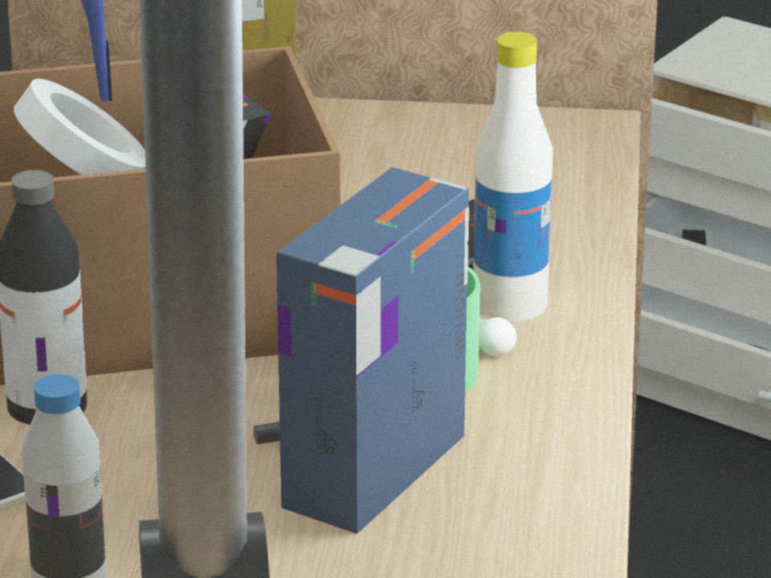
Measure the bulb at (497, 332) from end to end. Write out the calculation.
Real size ≈ 2.9 cm
Endpoints: (497, 318), (497, 356)
Size in the image = 356 − 318 = 38 px
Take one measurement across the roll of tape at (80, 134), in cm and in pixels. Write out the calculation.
Real size ≈ 10.0 cm
Endpoints: (23, 94), (130, 169)
Size in the image = √((130 − 23)² + (169 − 94)²) = 131 px
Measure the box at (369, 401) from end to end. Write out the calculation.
Real size ≈ 24.2 cm
Endpoints: (367, 524), (373, 181)
Size in the image = √((373 − 367)² + (524 − 181)²) = 343 px
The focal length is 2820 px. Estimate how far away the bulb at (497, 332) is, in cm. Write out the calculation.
Distance = focal length × real size / size in the image = 2820 × 2.9 / 38 = 215.2 cm
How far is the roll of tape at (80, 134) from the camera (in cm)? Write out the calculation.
Distance = focal length × real size / size in the image = 2820 × 10.0 / 131 = 215.3 cm
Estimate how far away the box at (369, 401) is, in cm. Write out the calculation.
Distance = focal length × real size / size in the image = 2820 × 24.2 / 343 = 199.0 cm
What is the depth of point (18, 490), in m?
2.013
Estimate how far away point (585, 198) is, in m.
2.429
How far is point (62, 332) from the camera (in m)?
2.071
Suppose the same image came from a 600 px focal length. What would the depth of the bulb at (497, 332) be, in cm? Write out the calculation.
Distance = focal length × real size / size in the image = 600 × 2.9 / 38 = 45.8 cm
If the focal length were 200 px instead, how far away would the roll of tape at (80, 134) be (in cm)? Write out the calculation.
Distance = focal length × real size / size in the image = 200 × 10.0 / 131 = 15.3 cm
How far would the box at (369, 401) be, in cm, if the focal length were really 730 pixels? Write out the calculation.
Distance = focal length × real size / size in the image = 730 × 24.2 / 343 = 51.5 cm
